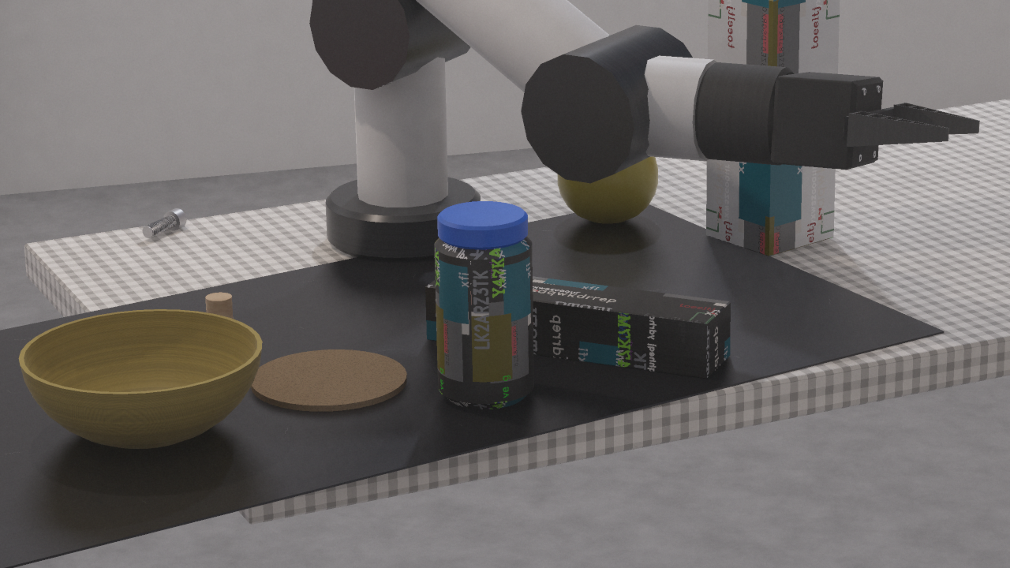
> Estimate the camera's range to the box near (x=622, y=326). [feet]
about 5.6 ft
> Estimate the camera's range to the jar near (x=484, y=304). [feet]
about 5.3 ft
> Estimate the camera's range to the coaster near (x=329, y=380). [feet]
about 5.5 ft
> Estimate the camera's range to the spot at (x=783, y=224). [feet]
about 6.3 ft
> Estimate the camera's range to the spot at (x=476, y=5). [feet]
about 5.9 ft
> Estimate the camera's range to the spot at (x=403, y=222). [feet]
about 6.3 ft
